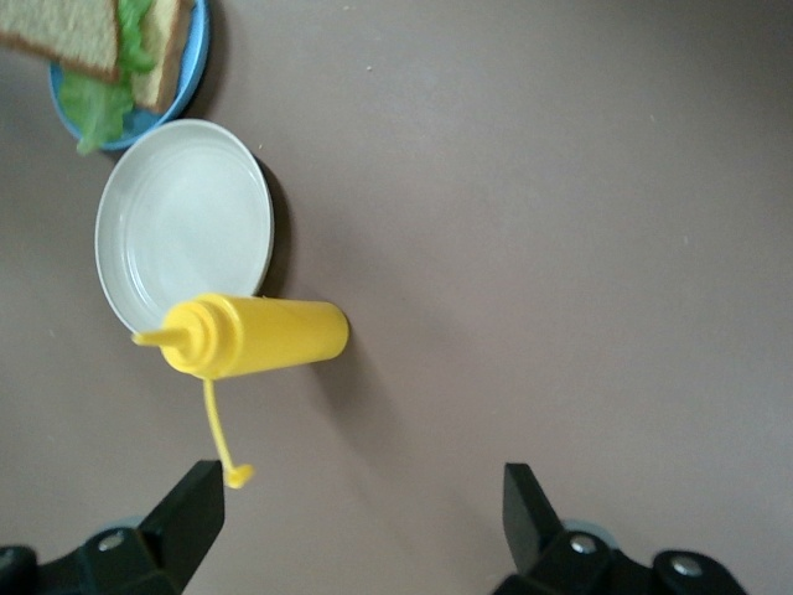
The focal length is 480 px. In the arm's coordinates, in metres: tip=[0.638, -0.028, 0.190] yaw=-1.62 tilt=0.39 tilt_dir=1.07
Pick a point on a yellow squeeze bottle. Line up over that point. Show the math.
Yellow squeeze bottle: pixel (213, 337)
Where the gripper would land: (472, 397)
Gap right in the picture ≈ -0.107 m
Gap up in the picture ≈ 0.045 m
Picture right, in the arm's axes = (cos(yaw), sin(yaw)) = (cos(-1.62), sin(-1.62)) = (-0.049, -0.999)
Picture up, in the arm's axes = (-sin(yaw), cos(yaw)) = (0.999, -0.049)
Move = gap right * picture right + gap up * picture up = -0.107 * (-0.049, -0.999) + 0.045 * (0.999, -0.049) = (0.050, 0.105) m
Target = tip + move = (0.638, -0.028) + (0.050, 0.105) = (0.688, 0.077) m
Length of the move = sqrt(0.050^2 + 0.105^2) = 0.116 m
Lined up before the move (within 0.02 m)? 0.116 >= 0.02, so no
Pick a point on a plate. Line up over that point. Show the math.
Plate: pixel (186, 207)
Where the gripper would land: (472, 397)
Gap right in the picture ≈ -0.256 m
Gap up in the picture ≈ 0.157 m
Picture right, in the arm's axes = (cos(yaw), sin(yaw)) = (cos(-1.62), sin(-1.62)) = (-0.049, -0.999)
Picture up, in the arm's axes = (-sin(yaw), cos(yaw)) = (0.999, -0.049)
Move = gap right * picture right + gap up * picture up = -0.256 * (-0.049, -0.999) + 0.157 * (0.999, -0.049) = (0.169, 0.248) m
Target = tip + move = (0.638, -0.028) + (0.169, 0.248) = (0.807, 0.220) m
Length of the move = sqrt(0.169^2 + 0.248^2) = 0.300 m
Lined up before the move (within 0.02 m)? 0.300 >= 0.02, so no
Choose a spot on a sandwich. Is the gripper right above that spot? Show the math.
Sandwich: pixel (117, 48)
Where the gripper would land: (472, 397)
Gap right in the picture ≈ -0.304 m
Gap up in the picture ≈ 0.295 m
Picture right, in the arm's axes = (cos(yaw), sin(yaw)) = (cos(-1.62), sin(-1.62)) = (-0.049, -0.999)
Picture up, in the arm's axes = (-sin(yaw), cos(yaw)) = (0.999, -0.049)
Move = gap right * picture right + gap up * picture up = -0.304 * (-0.049, -0.999) + 0.295 * (0.999, -0.049) = (0.310, 0.289) m
Target = tip + move = (0.638, -0.028) + (0.310, 0.289) = (0.948, 0.261) m
Length of the move = sqrt(0.310^2 + 0.289^2) = 0.424 m
Lined up (within 0.02 m)? 0.424 >= 0.02, so no
